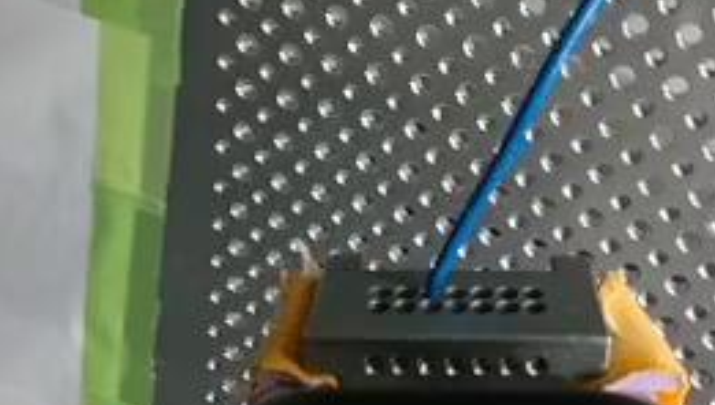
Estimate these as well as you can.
[INFO] the spot at (519, 45) z-depth: 32.1cm
[INFO] the spot at (223, 392) depth: 44.6cm
[INFO] the spot at (321, 209) depth: 38.2cm
[INFO] the spot at (661, 302) observed depth: 33.8cm
[INFO] measured depth of the spot at (442, 80): 33.8cm
